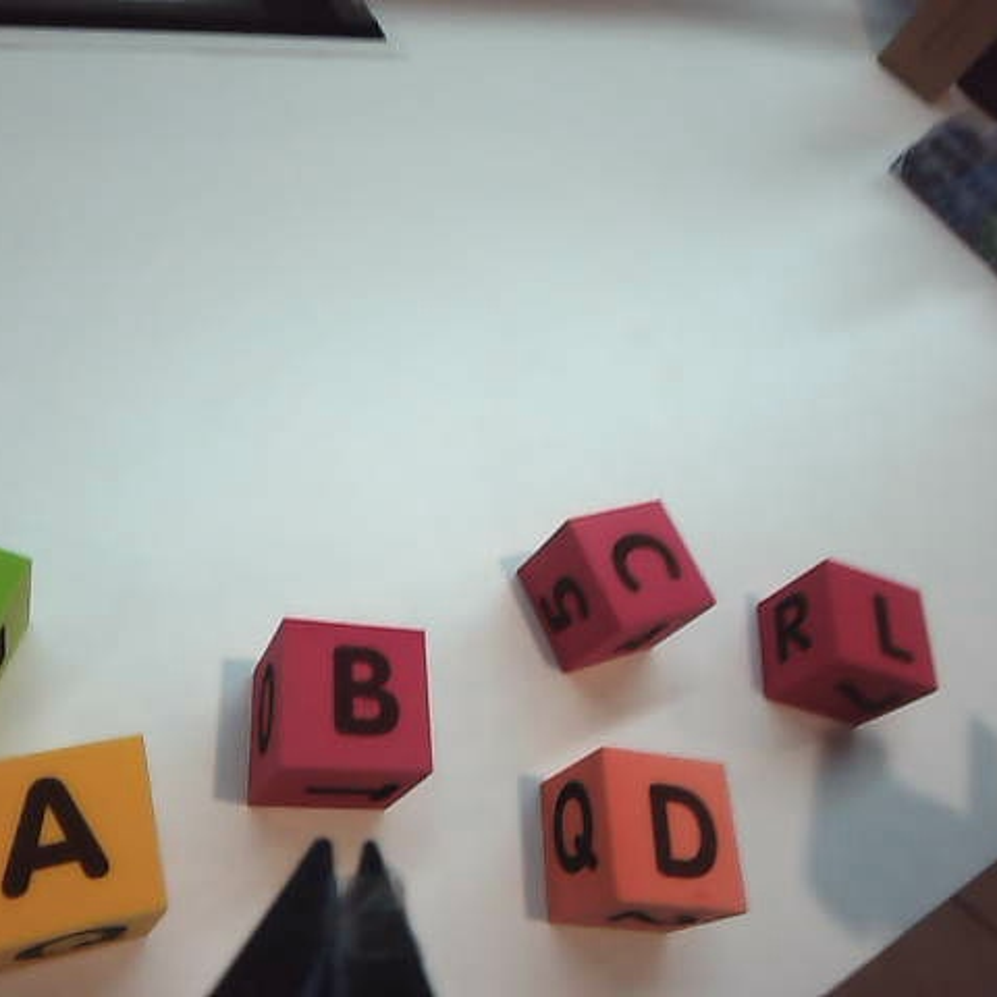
Teleop check — nudging the hand 20 cm forward, would it still be short of the yellow cube at (59, 852)? Reply YES or NO. NO.
Tell me the sideways offset of the yellow cube at (59, 852) relative to the end effector. Report lengths in cm. Probably 9.3 cm left.
